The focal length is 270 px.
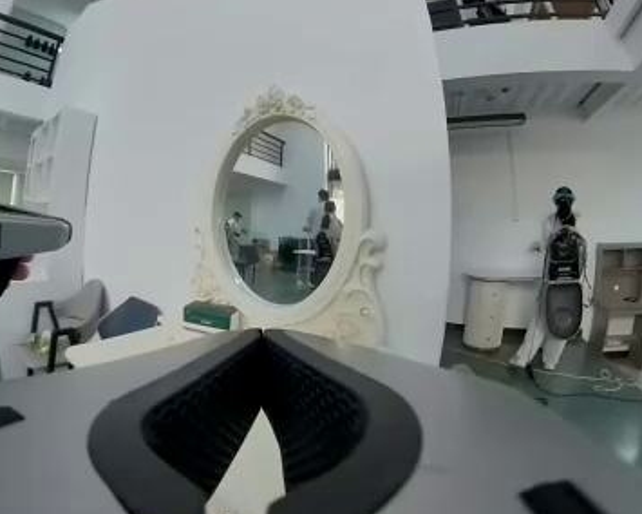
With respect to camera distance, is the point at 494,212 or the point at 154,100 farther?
the point at 494,212

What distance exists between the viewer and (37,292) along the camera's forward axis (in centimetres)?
112.4

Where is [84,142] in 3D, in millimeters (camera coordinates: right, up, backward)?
(-1532, 684, -1244)

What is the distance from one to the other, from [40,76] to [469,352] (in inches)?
239.97

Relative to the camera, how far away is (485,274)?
2.958m

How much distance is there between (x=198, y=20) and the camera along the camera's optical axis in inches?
33.67

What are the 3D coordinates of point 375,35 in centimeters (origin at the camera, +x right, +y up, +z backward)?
(18.3, 61.3, -61.8)

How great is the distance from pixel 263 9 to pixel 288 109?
1.624ft

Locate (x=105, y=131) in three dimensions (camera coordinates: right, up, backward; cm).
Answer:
(-130.4, 71.9, -120.8)

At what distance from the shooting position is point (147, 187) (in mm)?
1043

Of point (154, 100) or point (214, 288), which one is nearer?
point (214, 288)

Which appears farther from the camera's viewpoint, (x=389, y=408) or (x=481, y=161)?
(x=481, y=161)

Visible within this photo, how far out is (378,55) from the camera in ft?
2.048

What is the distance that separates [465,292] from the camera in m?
3.098

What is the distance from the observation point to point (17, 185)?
2395 millimetres

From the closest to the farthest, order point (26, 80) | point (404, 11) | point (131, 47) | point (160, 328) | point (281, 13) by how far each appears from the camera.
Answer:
point (404, 11) < point (281, 13) < point (160, 328) < point (131, 47) < point (26, 80)

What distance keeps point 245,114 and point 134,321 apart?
101.7 cm

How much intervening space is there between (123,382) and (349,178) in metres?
0.666

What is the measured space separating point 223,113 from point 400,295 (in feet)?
2.706

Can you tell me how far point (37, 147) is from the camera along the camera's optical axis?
1.286 m

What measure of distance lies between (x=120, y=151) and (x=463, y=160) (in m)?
3.318

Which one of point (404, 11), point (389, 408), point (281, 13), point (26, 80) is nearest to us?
point (389, 408)

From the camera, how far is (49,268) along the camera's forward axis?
46.67 inches
